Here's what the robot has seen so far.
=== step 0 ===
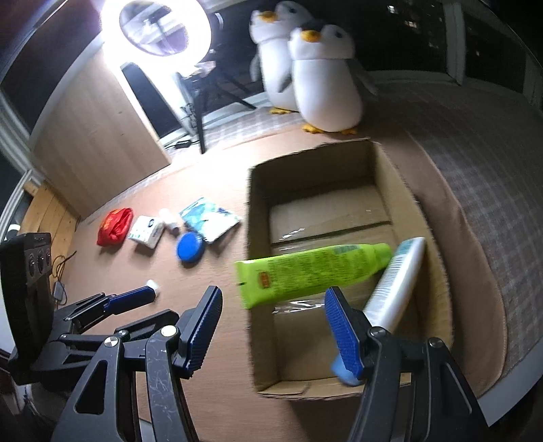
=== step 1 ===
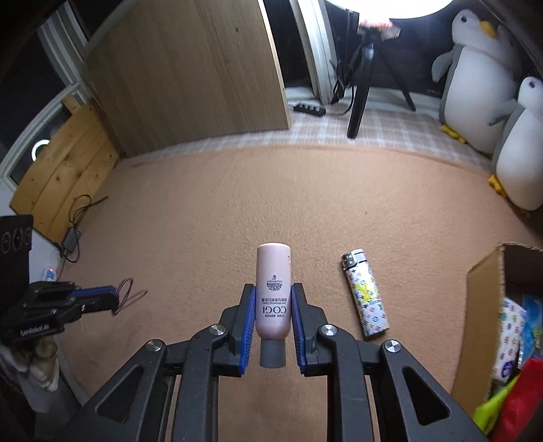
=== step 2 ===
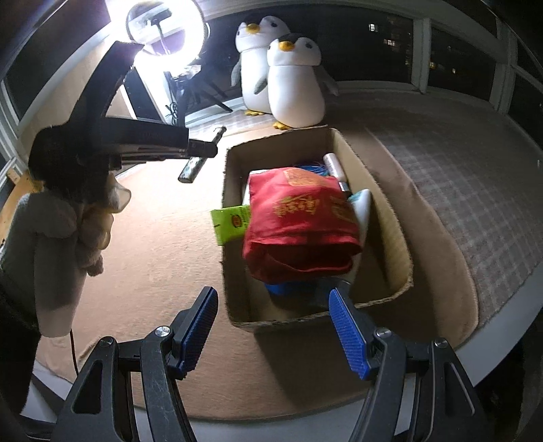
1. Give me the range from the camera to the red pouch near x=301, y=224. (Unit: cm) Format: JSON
{"estimate_cm": 15.7}
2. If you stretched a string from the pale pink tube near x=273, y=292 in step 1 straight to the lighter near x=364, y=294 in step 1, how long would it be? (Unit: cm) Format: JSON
{"estimate_cm": 10.9}
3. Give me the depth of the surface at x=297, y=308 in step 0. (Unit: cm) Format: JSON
{"estimate_cm": 21.9}
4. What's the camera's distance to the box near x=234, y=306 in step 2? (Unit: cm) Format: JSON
{"estimate_cm": 18.2}
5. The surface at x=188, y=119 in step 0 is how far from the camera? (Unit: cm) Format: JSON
{"estimate_cm": 48.7}
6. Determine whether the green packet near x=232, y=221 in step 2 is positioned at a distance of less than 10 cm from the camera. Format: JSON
{"estimate": false}
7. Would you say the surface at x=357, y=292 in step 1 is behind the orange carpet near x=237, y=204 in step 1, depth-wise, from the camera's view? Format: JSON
{"estimate": false}
